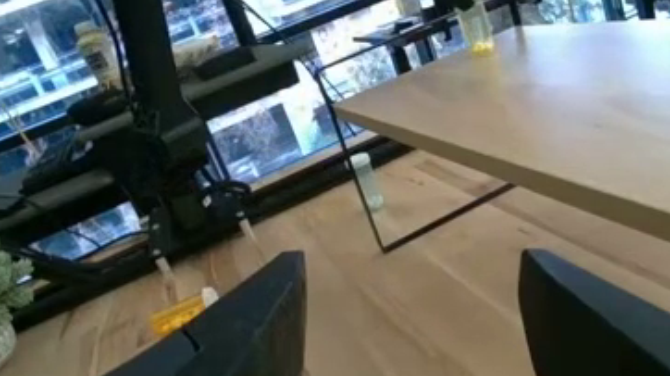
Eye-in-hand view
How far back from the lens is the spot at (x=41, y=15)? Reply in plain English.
The spot at (x=41, y=15) sits 348.6 centimetres from the camera.
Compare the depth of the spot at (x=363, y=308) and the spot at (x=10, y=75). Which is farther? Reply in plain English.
Of the spot at (x=363, y=308) and the spot at (x=10, y=75), the more remote from the camera is the spot at (x=10, y=75).
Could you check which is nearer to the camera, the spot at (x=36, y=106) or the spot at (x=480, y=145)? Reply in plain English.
Of the spot at (x=36, y=106) and the spot at (x=480, y=145), the camera is closer to the spot at (x=480, y=145).
